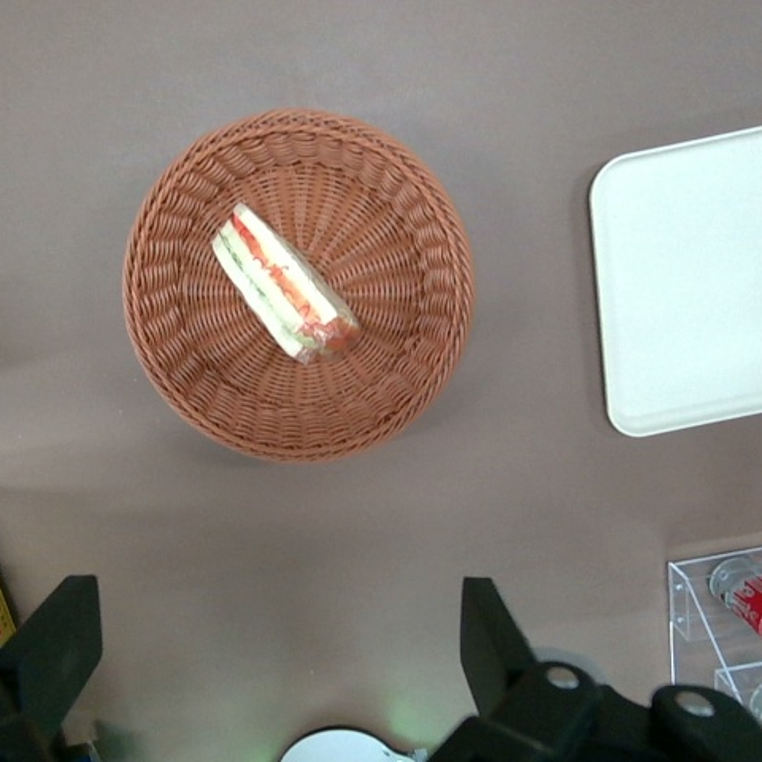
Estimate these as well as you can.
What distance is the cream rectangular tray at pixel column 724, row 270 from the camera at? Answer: Around 56.9cm.
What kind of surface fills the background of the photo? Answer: It is a plain, smooth grey-brown surface.
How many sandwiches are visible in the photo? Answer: Just one
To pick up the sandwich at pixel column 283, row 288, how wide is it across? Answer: Around 5.5cm.
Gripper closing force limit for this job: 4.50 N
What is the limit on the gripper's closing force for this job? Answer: 4.50 N
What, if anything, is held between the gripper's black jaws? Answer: The gripper is not holding anything between its jaws.
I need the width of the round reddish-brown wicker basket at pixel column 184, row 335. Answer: Around 28.9cm.
